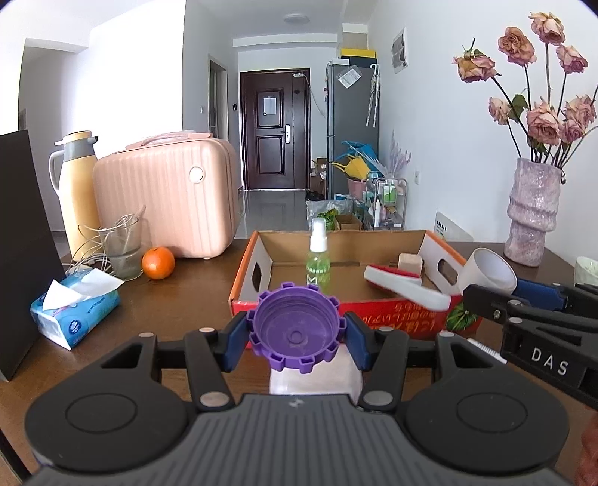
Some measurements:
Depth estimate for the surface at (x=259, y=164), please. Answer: Its depth is about 465.4 centimetres.
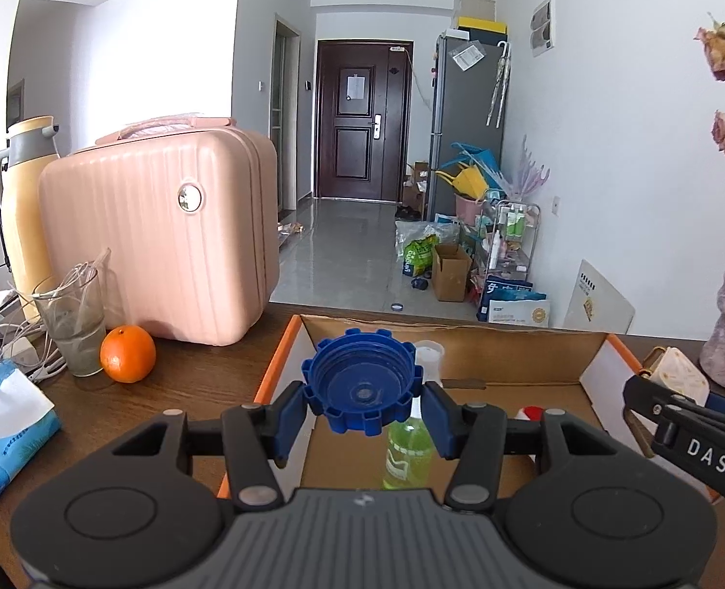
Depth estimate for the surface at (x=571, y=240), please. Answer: Its depth is about 137.3 centimetres.
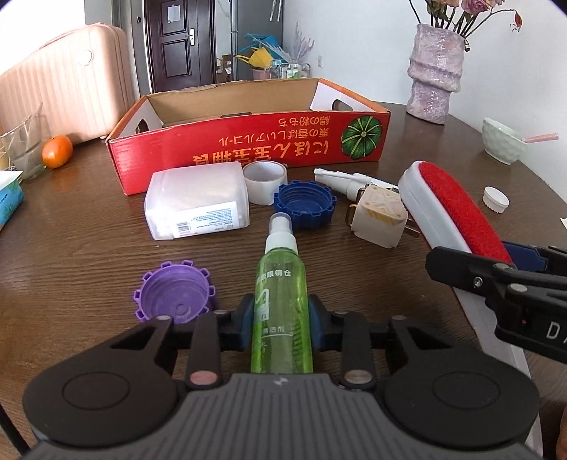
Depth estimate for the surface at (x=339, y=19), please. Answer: Its depth is about 117.5 centimetres.
